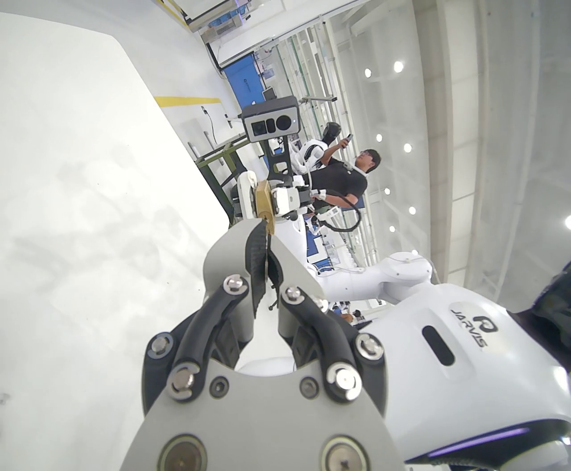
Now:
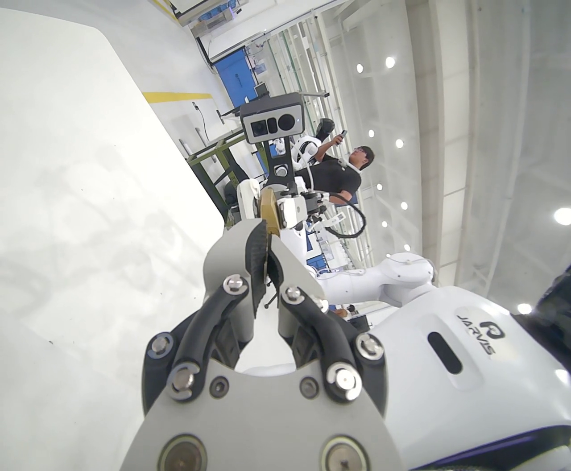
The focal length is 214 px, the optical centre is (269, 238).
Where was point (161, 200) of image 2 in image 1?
[169, 197]
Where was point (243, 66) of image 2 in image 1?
[251, 71]
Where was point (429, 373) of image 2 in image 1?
[422, 365]
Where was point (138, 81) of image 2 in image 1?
[149, 86]
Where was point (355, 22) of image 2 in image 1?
[363, 28]
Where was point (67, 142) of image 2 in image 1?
[85, 140]
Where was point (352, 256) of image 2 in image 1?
[359, 260]
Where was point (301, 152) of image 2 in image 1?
[307, 156]
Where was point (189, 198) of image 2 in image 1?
[196, 197]
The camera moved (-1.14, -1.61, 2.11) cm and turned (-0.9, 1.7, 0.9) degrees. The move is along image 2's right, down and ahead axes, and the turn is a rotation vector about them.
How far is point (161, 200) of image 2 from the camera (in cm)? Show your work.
In image 1: (169, 197)
Lens distortion: small
Corrected for the turn = (169, 197) rotated by (0.9, -1.7, -0.9) degrees = (160, 195)
Parallax in y = 195 - 200 = -5 px, too small to triangulate
Estimated depth ≈ 45.9 cm
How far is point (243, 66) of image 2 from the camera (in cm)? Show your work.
In image 1: (251, 71)
Lens distortion: too large to triangulate
Estimated depth ≈ 484.2 cm
